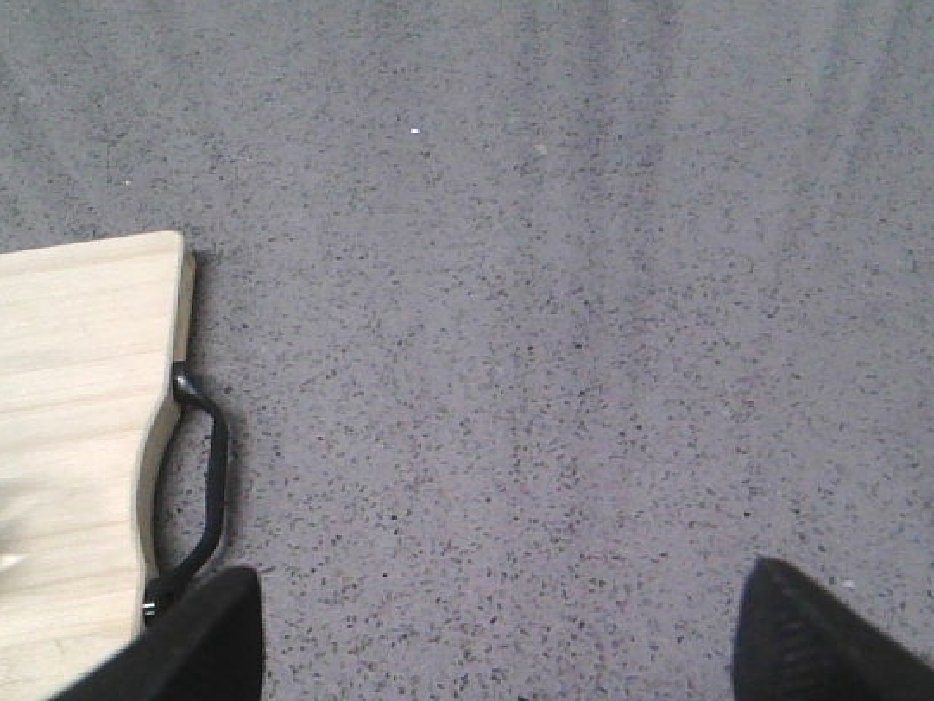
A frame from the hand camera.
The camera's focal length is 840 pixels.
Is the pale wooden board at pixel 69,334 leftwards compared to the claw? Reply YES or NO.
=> YES
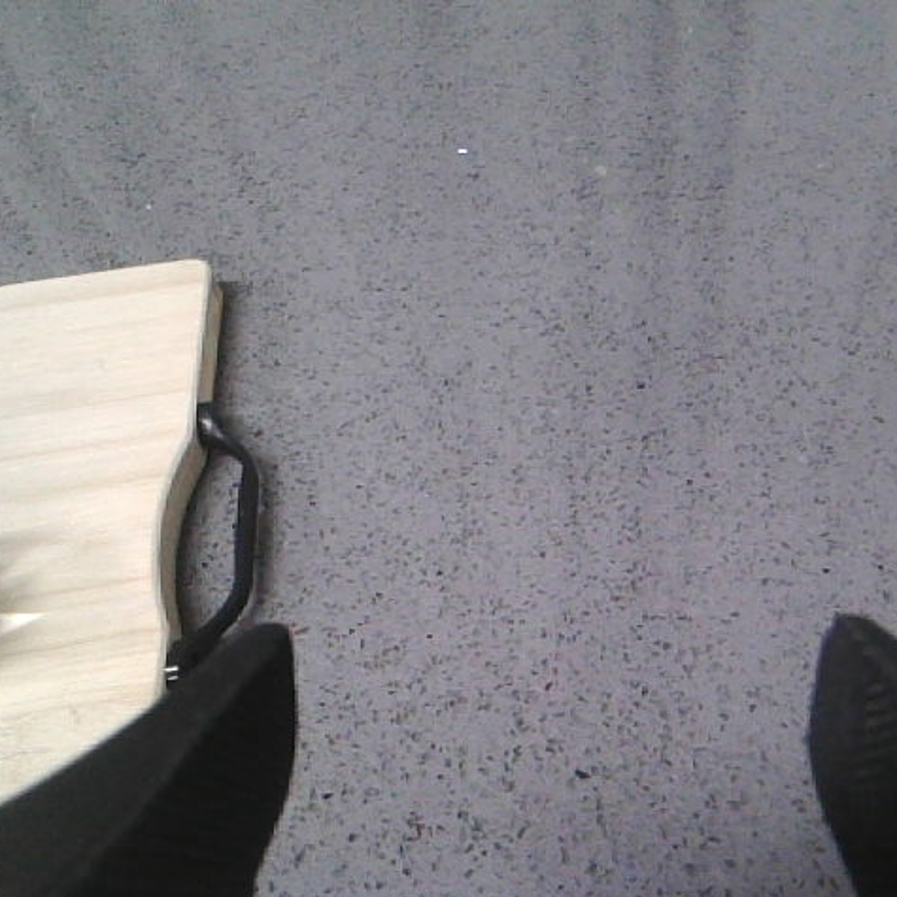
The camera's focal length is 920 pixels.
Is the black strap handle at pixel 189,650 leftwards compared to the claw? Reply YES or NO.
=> YES
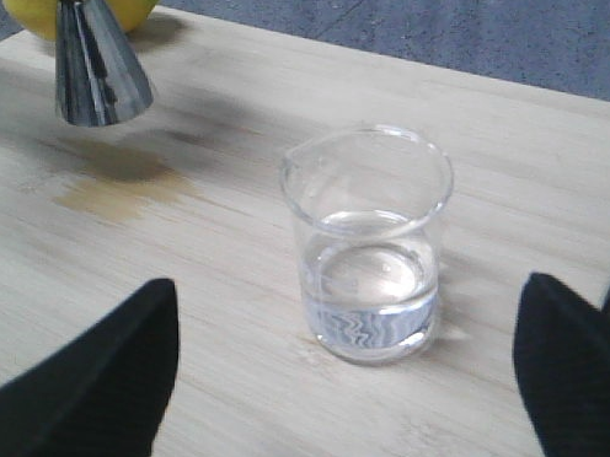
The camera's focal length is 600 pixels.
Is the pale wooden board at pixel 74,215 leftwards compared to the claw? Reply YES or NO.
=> YES
